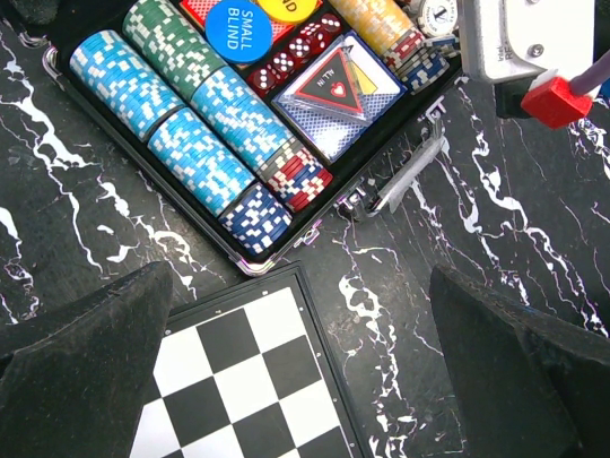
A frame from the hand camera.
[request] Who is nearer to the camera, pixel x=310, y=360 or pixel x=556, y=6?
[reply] Closer: pixel x=556, y=6
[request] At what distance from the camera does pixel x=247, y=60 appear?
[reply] Estimated at 32.1 centimetres.
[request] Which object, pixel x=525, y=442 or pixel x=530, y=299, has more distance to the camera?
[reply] Pixel x=530, y=299 is more distant.
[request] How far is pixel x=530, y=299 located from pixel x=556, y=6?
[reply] I'd say 30.3 centimetres.
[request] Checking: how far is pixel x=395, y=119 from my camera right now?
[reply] The camera is 34.6 centimetres from pixel x=395, y=119.
